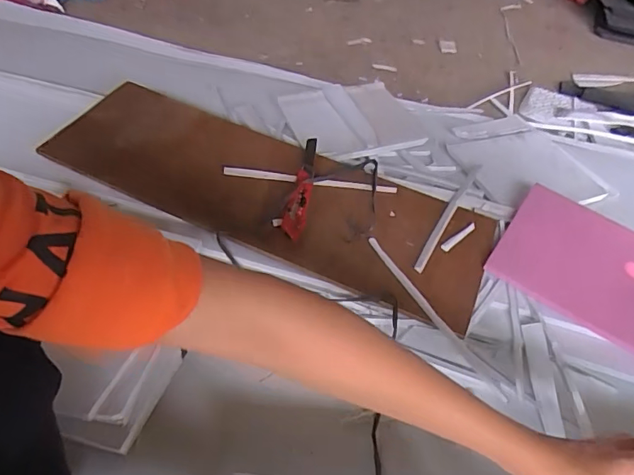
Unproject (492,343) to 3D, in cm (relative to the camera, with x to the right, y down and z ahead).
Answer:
(23.4, 14.2, 64.2)

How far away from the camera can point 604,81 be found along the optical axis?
4.243 feet

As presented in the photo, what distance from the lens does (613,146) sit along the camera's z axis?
103.3 cm

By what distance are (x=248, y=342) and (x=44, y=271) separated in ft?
0.392

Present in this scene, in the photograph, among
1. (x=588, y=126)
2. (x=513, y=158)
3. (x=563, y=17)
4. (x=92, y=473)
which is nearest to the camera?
(x=92, y=473)

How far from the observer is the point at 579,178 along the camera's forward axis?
35.18 inches

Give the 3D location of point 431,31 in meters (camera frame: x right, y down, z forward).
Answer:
(0.308, -0.557, 1.302)

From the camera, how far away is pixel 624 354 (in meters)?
0.617

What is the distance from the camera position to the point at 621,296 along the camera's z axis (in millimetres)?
670

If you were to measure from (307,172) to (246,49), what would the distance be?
2.271 feet

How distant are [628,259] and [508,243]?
0.180 m

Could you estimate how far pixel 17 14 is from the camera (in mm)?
1184

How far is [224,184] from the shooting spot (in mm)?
770

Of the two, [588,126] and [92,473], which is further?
[588,126]

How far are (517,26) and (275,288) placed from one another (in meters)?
1.485

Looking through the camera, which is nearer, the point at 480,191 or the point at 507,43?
the point at 480,191

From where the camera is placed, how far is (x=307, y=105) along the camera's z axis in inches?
38.33

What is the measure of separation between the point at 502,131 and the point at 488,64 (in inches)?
20.22

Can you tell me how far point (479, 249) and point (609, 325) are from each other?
0.189m

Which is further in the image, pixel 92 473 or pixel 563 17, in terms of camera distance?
pixel 563 17

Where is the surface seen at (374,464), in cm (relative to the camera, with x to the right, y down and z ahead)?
(6.6, 26.1, 55.5)

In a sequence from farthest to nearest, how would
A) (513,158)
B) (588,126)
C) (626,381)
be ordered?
(588,126) → (513,158) → (626,381)

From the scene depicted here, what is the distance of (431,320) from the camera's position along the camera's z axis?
0.628m
